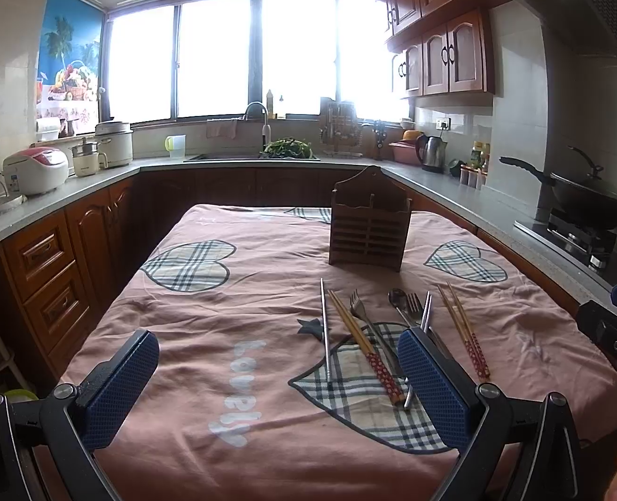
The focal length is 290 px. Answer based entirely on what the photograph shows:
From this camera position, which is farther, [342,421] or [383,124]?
[383,124]

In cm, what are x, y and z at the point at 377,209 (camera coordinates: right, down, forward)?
(12.4, -7.3, 50.5)

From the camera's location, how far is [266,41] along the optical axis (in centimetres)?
187.3

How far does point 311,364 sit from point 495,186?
116.1 cm

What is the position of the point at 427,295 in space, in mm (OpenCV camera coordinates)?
(202, 74, 456)

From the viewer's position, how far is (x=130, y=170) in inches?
52.97

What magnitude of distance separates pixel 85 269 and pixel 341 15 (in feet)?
8.387

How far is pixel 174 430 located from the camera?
206mm

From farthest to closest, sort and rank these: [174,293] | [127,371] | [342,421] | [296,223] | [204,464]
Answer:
[296,223]
[174,293]
[342,421]
[204,464]
[127,371]

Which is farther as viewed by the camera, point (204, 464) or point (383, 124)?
point (383, 124)

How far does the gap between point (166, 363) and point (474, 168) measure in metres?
1.623

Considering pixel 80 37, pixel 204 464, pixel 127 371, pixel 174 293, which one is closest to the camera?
pixel 127 371

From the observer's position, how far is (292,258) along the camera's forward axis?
561mm

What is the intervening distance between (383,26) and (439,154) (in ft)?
3.456

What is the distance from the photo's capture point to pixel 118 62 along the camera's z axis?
1714 millimetres

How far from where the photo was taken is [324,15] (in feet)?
5.957

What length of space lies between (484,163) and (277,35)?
1812 mm

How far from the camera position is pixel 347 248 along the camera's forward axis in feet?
1.773

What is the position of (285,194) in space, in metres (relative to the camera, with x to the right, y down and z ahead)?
(-0.126, -0.320, 1.625)

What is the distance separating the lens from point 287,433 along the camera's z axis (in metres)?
0.221

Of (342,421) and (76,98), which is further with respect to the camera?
(76,98)

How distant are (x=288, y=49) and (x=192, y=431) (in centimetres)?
246.7

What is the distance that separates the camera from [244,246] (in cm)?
59.7
